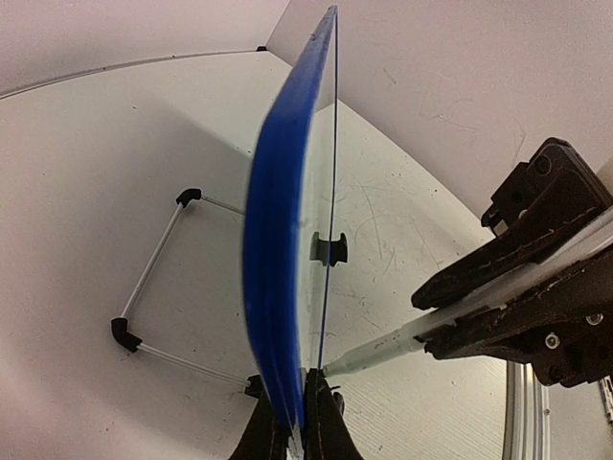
Does the slim white marker pen at [378, 353] lie closer than 7 cm to the tips of the claw?
[a] Yes
[b] No

[a] Yes

